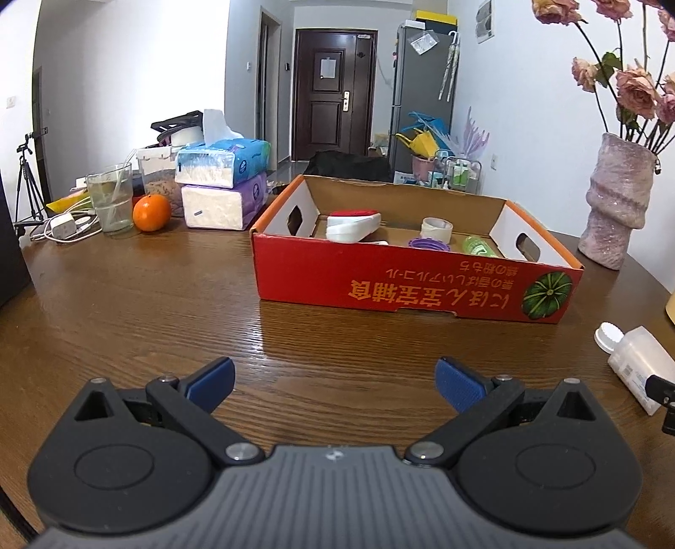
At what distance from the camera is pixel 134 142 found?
2.404 metres

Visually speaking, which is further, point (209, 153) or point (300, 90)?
point (300, 90)

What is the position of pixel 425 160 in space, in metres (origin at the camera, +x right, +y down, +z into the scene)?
(0.720, -0.982, 2.366)

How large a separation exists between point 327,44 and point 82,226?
14.949ft

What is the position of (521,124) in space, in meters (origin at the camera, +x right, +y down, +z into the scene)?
(0.923, -0.783, 1.236)

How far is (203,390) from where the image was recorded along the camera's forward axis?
10.3 cm

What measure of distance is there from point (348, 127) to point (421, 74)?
6.546 feet

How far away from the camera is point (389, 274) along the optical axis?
26.8 centimetres

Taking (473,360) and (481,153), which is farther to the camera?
(481,153)

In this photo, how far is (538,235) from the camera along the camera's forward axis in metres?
0.341

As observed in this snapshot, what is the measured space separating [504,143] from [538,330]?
5.291ft

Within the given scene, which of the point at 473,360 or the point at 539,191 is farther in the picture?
the point at 539,191

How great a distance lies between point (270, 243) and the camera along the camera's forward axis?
0.855 ft

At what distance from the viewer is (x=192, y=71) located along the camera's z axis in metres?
2.058

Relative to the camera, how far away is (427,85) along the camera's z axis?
2.408 meters

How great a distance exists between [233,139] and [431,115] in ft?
8.853

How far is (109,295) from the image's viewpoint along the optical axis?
288mm

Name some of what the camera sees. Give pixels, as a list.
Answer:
- white-and-red flat case (352, 225)
- green bottle (479, 247)
- purple ring lid (426, 244)
